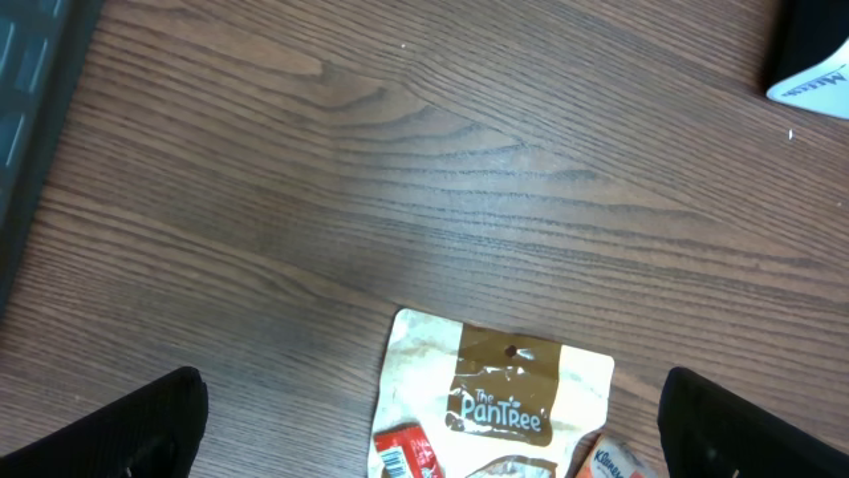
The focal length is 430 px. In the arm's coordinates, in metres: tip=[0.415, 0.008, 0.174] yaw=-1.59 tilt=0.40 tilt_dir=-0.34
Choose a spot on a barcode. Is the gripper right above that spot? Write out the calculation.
Barcode: at (393, 458)
Spot straight below the gripper: (388, 271)
Offset right in the image ≈ 0.002 m
Offset up in the image ≈ -0.114 m
Image right, in the arm's axes = (cos(yaw), sin(yaw)) = (cos(-1.59), sin(-1.59)) = (-0.019, -1.000)
Image up, in the arm's axes = (-sin(yaw), cos(yaw)) = (1.000, -0.019)
Move = offset right × image right + offset up × image up = 0.002 × (-0.019, -1.000) + (-0.114) × (1.000, -0.019) = (-0.114, 0.000) m
New position = tip + move = (0.415, 0.008) + (-0.114, 0.000) = (0.301, 0.008) m
Distance to move = √((-0.114)² + 0.000²) = 0.114 m
Lined up (within 0.02 m)? 0.114 ≥ 0.02, so no
